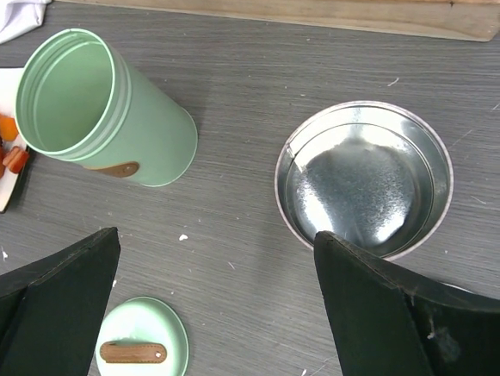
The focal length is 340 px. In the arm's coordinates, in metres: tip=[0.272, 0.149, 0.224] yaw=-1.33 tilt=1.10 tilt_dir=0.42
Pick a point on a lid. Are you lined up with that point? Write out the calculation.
Lid: pixel (143, 321)
Where the gripper would land, going straight down: (286, 252)
Gap right in the image ≈ -0.153 m
Gap up in the image ≈ -0.073 m
Image right, in the arm's axes = (cos(yaw), sin(yaw)) = (cos(-1.33), sin(-1.33)) = (0.238, -0.971)
Image up, in the arm's axes = (-sin(yaw), cos(yaw)) = (0.971, 0.238)
Move = gap right × image right + gap up × image up = -0.153 × (0.238, -0.971) + (-0.073) × (0.971, 0.238) = (-0.107, 0.131) m
Goal = tip + move = (0.272, 0.149) + (-0.107, 0.131) = (0.165, 0.280) m
Length of the move = √((-0.107)² + 0.131²) = 0.169 m
Lined up (within 0.02 m)? 0.169 ≥ 0.02, so no
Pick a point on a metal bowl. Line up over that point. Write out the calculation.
Metal bowl: pixel (363, 174)
Where the gripper would land, going straight down: (286, 252)
Gap right in the image ≈ 0.078 m
Gap up in the image ≈ 0.073 m
Image right, in the arm's axes = (cos(yaw), sin(yaw)) = (cos(-1.33), sin(-1.33)) = (0.238, -0.971)
Image up, in the arm's axes = (-sin(yaw), cos(yaw)) = (0.971, 0.238)
Move = gap right × image right + gap up × image up = 0.078 × (0.238, -0.971) + 0.073 × (0.971, 0.238) = (0.089, -0.058) m
Goal = tip + move = (0.272, 0.149) + (0.089, -0.058) = (0.361, 0.091) m
Length of the move = √(0.089² + (-0.058)²) = 0.106 m
Lined up already (within 0.02 m)? 0.106 ≥ 0.02, so no
